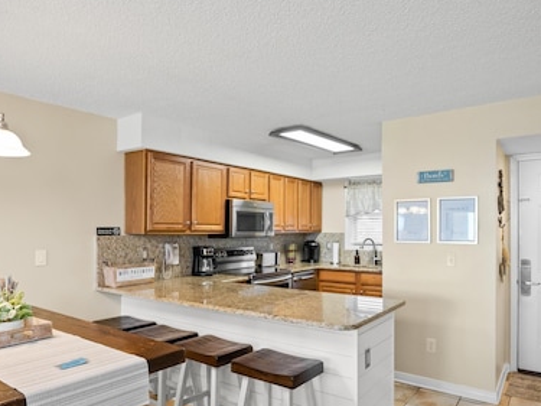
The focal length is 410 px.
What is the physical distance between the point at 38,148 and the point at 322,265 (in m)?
3.92

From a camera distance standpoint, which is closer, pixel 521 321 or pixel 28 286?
pixel 28 286

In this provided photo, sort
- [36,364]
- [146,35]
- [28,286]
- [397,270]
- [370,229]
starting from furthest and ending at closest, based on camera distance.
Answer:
[370,229] → [397,270] → [28,286] → [146,35] → [36,364]

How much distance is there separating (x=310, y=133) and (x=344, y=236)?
2491 mm

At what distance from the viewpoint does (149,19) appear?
2087 millimetres

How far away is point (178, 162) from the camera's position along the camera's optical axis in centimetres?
406

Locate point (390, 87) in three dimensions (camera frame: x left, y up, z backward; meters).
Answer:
(-0.85, 0.80, -2.98)

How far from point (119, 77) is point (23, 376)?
2022 mm

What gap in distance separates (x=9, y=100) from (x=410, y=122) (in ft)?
10.7

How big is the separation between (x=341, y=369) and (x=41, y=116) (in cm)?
296

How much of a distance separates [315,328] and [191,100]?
6.56ft

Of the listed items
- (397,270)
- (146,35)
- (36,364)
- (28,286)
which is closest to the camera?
(36,364)

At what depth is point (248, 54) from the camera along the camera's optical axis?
2467 millimetres

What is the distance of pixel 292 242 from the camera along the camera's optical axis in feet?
20.6

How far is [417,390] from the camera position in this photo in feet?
11.2

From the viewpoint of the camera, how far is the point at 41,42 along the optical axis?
7.65ft

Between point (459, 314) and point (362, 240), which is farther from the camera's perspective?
point (362, 240)

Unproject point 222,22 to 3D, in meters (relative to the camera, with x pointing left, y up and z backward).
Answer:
(0.23, 0.88, -2.10)

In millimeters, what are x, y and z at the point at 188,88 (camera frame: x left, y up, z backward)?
(595, 810, -3049)

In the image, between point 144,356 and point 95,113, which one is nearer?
point 144,356

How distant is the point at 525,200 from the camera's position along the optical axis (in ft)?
12.9

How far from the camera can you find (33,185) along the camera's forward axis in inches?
128

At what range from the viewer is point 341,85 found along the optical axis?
9.69 ft
